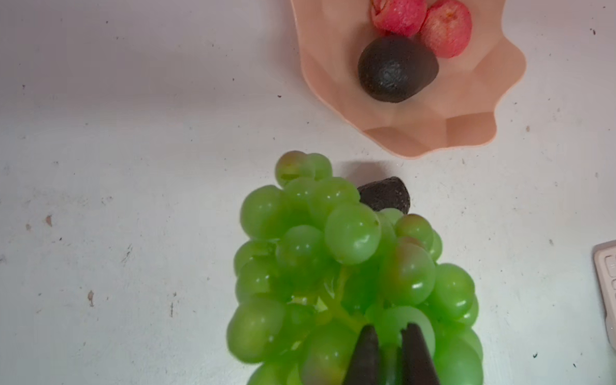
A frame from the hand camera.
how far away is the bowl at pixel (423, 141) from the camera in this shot That's 32.1 cm.
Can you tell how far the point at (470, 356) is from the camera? 9.6 cm, roughly.
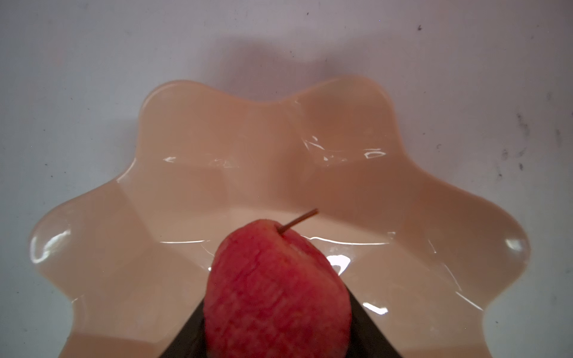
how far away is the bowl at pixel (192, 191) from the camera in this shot That's 13.5 cm.
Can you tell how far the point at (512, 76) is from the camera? 15.3 cm, roughly.
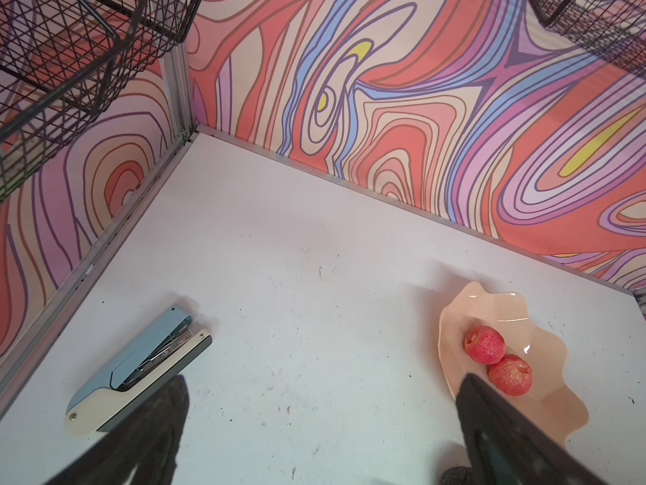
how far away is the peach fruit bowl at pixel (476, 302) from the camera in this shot That's 48.6 cm.
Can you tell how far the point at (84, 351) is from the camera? 33.6 cm, roughly.
